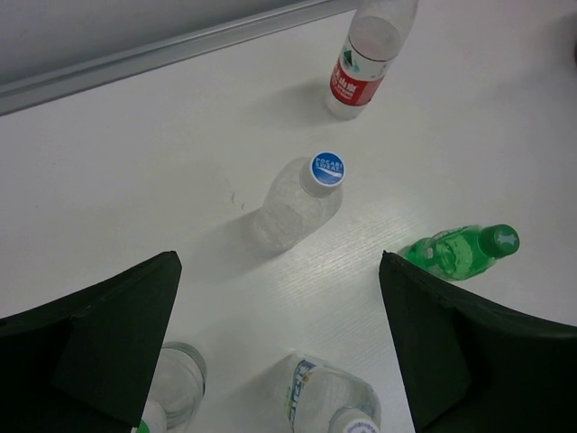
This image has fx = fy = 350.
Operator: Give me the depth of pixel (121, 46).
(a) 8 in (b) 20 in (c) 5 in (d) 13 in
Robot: b
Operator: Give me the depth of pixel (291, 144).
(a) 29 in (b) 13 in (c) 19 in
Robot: c
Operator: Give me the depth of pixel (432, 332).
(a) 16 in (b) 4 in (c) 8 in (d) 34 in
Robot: b
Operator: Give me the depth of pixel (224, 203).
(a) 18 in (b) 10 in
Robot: a
